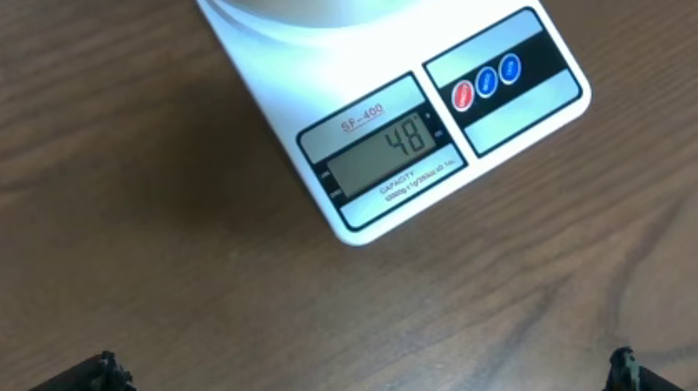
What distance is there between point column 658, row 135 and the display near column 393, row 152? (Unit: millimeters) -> 150 mm.
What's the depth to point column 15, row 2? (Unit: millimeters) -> 302 mm.
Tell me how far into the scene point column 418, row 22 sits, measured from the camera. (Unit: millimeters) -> 276 mm.
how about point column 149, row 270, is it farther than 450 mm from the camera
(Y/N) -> N.
